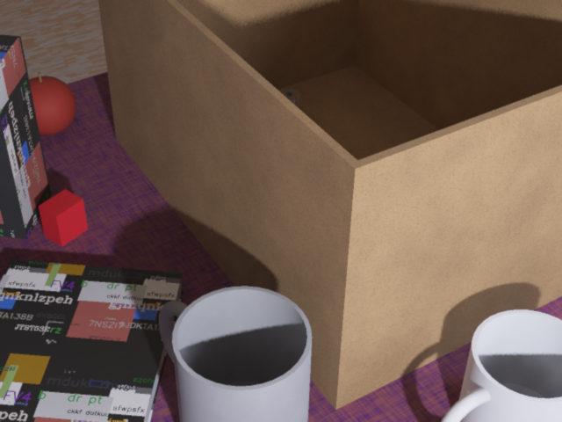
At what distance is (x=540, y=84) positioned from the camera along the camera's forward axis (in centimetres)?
78.0

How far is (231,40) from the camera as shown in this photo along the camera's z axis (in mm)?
915

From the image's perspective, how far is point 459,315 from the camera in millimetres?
673

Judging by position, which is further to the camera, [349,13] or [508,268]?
[349,13]

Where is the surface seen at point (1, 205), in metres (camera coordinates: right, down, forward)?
(-0.242, -0.005, 0.772)

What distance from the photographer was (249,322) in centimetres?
62.7

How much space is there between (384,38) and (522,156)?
39.5cm

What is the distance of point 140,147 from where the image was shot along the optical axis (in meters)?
0.854

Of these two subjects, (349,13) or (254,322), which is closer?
(254,322)

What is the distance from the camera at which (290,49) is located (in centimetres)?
96.5

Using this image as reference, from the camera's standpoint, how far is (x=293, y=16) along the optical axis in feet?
3.089

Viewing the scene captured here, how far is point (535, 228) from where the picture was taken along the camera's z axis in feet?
2.168

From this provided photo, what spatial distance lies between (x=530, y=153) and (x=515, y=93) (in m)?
0.225

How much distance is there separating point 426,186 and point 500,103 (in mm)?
309

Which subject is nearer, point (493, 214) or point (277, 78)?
point (493, 214)

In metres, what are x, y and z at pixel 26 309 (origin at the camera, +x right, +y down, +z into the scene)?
(-0.200, 0.078, 0.702)

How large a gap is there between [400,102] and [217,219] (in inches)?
12.66
